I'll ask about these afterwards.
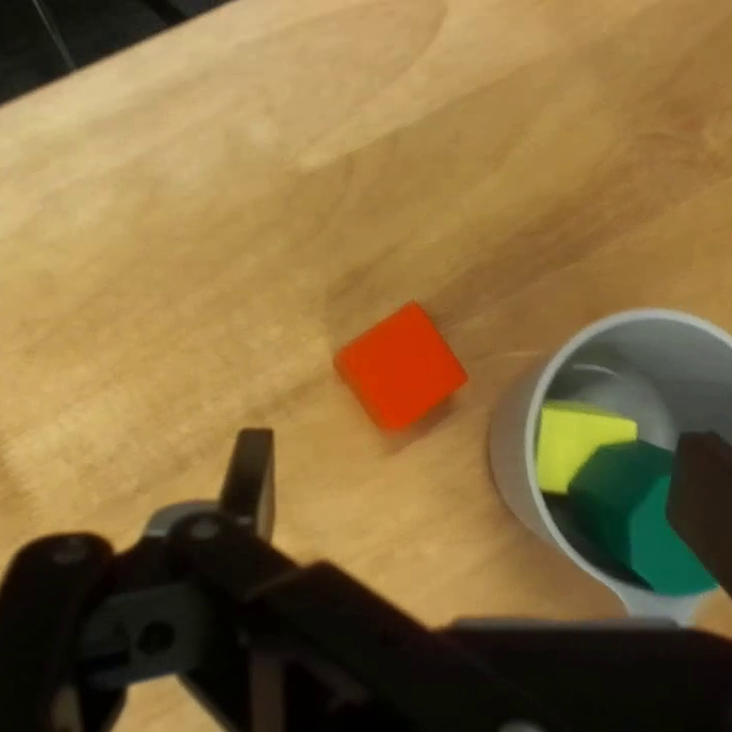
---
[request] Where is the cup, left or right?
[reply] Right
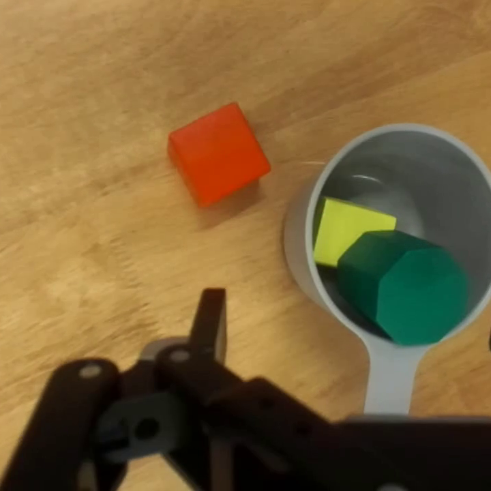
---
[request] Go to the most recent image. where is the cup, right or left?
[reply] Right
